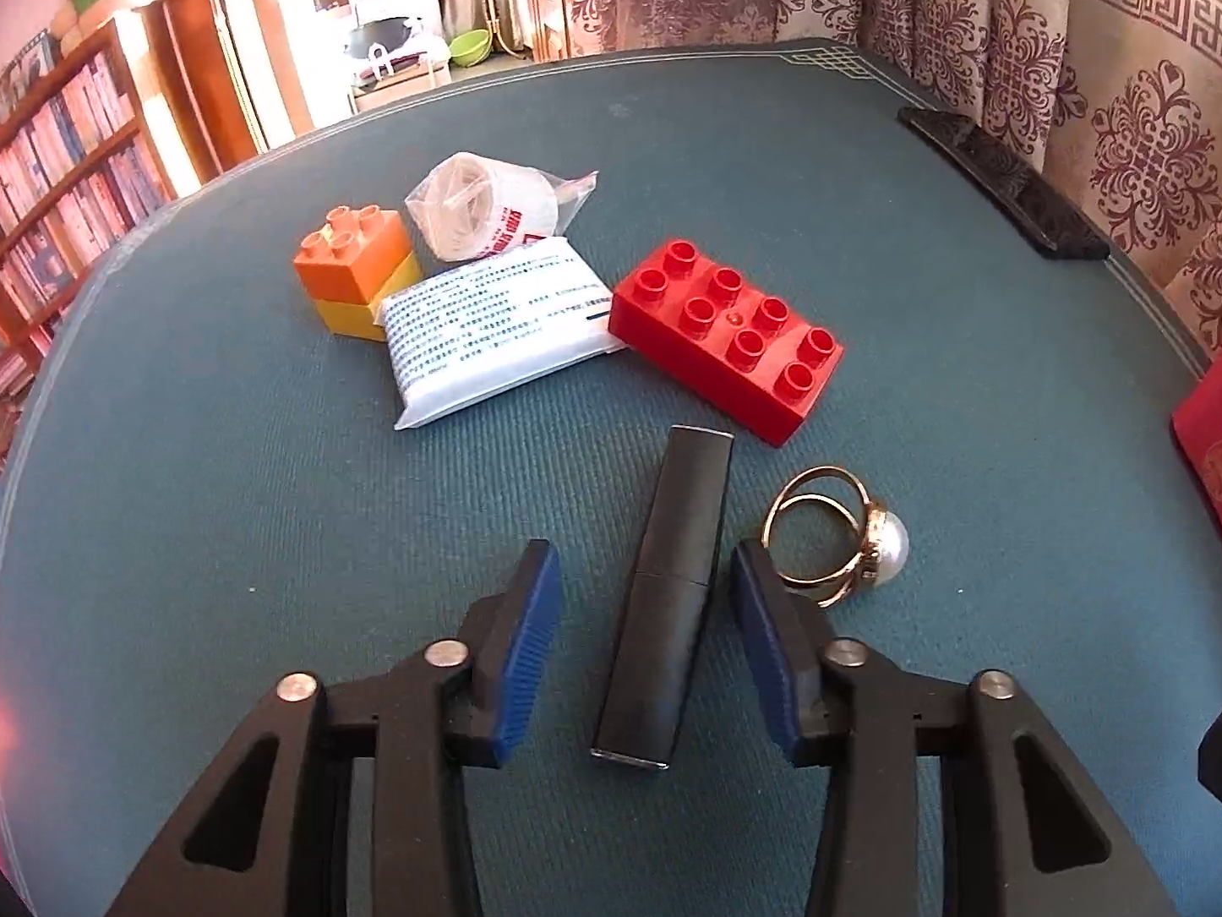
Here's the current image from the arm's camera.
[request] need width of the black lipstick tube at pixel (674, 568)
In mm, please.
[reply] ~17 millimeters
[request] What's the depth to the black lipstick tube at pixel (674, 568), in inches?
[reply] ~4.4 inches
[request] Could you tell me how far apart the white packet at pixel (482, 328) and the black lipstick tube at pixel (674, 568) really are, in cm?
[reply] ~9.2 centimeters
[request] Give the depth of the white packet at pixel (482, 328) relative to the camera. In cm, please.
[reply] ~15.1 centimeters
